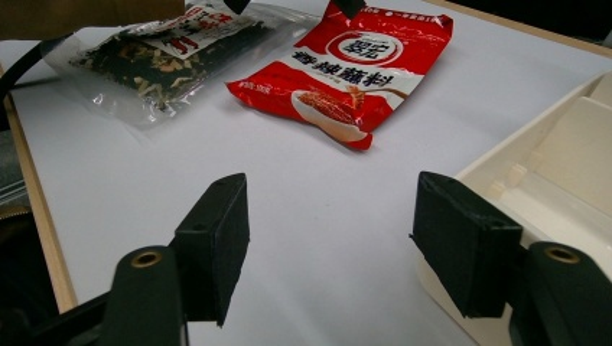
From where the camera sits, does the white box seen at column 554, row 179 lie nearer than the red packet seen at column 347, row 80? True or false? true
